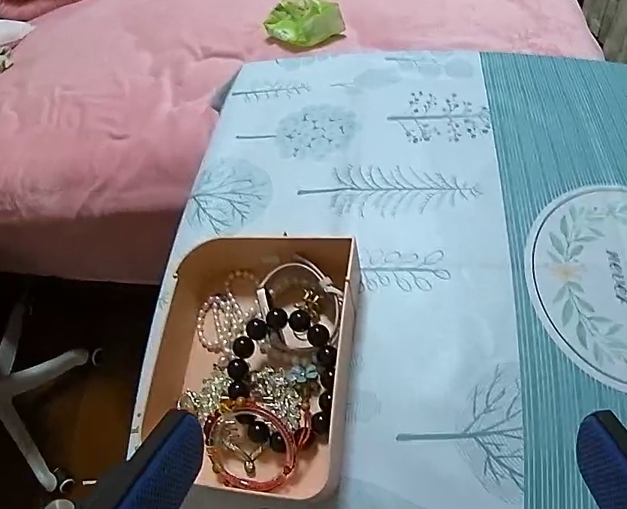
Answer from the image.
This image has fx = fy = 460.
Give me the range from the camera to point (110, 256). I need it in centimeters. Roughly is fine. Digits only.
84
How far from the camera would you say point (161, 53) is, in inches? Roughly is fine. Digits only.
36
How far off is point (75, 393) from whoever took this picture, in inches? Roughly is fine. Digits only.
42
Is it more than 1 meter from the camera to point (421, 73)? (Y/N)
N.
